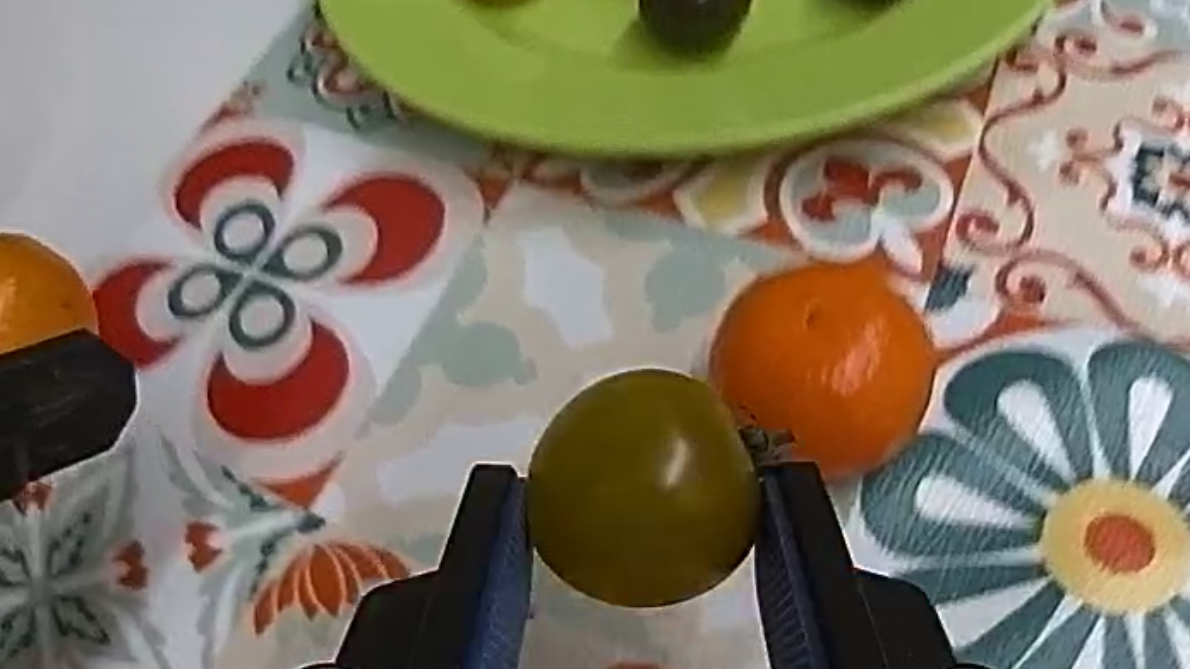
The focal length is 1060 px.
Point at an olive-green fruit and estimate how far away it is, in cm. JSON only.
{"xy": [647, 488], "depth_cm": 11.2}
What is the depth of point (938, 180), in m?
0.232
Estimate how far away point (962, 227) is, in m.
0.223
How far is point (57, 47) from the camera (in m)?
0.321
